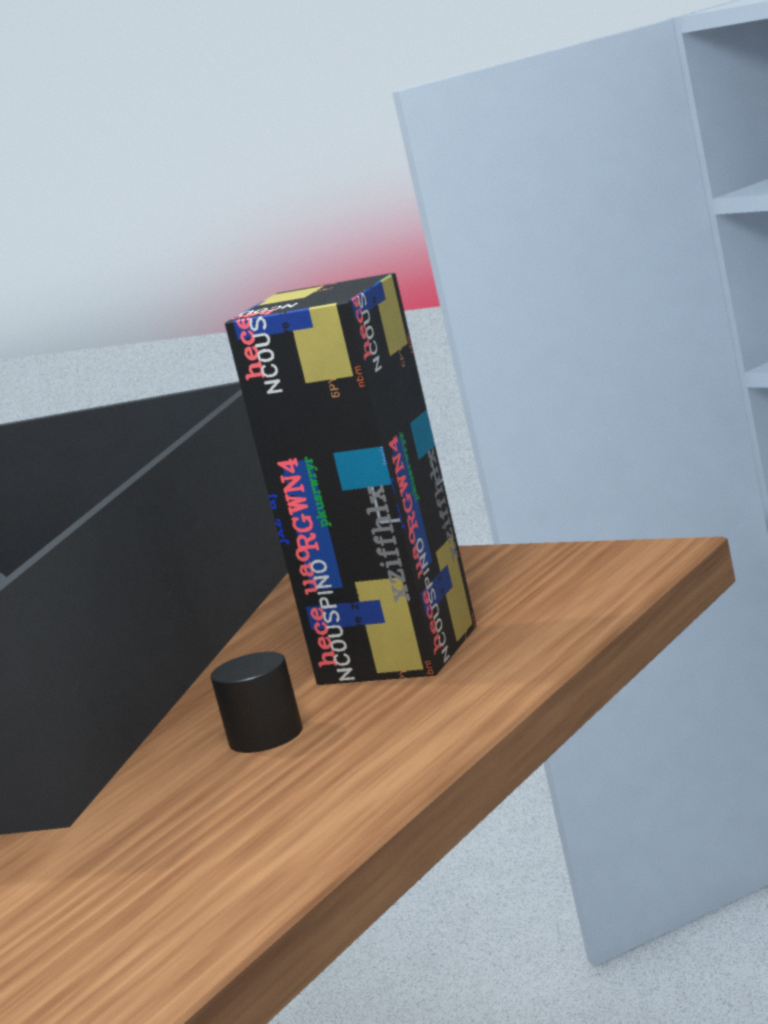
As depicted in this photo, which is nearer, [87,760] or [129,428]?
[87,760]

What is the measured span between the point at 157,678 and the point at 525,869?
1.267m

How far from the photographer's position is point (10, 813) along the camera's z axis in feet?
3.011

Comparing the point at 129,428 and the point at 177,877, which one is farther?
the point at 129,428

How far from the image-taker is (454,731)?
916 millimetres

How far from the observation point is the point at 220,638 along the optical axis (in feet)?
3.669

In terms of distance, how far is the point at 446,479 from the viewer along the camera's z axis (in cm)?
400.7

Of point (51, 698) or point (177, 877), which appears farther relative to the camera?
point (51, 698)

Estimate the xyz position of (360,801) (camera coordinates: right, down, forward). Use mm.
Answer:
(-10, 129, 863)

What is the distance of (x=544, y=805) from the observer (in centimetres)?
237.5

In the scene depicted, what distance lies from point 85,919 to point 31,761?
117 mm

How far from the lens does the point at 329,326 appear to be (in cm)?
95.1

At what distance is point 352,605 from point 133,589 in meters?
0.117

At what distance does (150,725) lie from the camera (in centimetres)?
101.2

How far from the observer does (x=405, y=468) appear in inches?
38.79

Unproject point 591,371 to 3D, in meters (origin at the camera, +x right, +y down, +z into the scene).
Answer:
(0.201, -0.136, 1.867)

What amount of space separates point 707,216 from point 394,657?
101.9 cm

